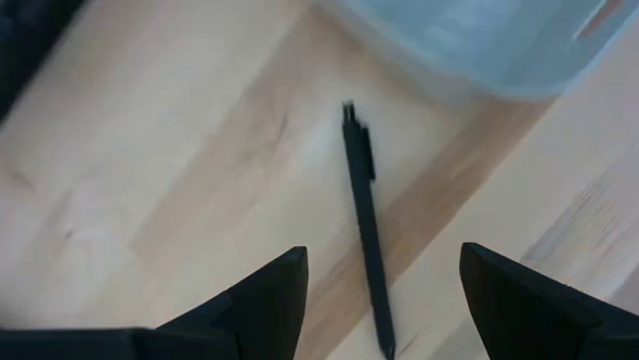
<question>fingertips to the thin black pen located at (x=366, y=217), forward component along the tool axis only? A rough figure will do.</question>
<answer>3 inches</answer>
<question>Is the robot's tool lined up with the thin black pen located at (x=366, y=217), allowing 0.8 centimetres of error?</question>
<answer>No</answer>
